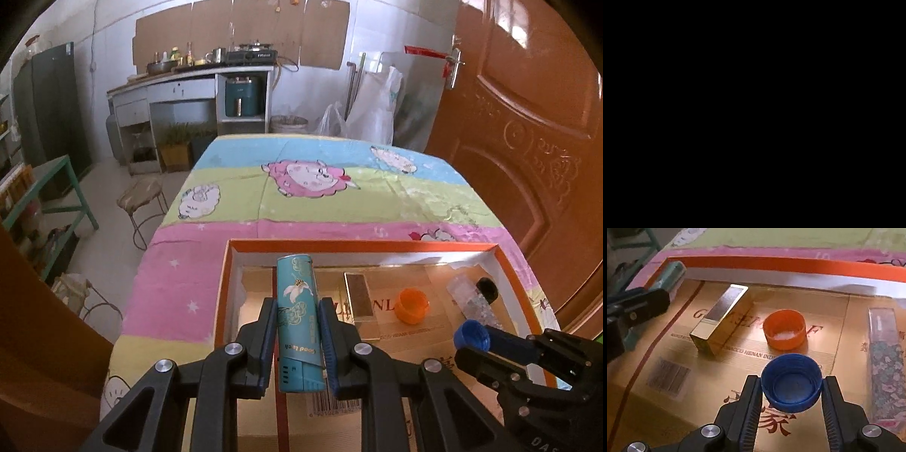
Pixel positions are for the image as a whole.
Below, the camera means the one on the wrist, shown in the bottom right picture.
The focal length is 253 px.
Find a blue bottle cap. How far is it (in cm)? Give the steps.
Position in the image: (792, 383)
Edge pixels: (789, 354), (796, 413)
Size in pixels = sqrt((796 - 789)^2 + (413 - 354)^2) = 59 px
Actual size: about 3.0 cm
Distance from the camera = focal length * actual size / size in pixels = 253 * 3.0 / 59 = 12.9 cm
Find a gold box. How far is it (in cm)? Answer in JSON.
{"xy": [721, 318], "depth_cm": 18.0}
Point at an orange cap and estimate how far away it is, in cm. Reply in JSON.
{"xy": [786, 328], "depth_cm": 18.2}
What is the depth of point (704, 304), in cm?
22.2
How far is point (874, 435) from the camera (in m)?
0.070
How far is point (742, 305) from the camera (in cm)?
19.7
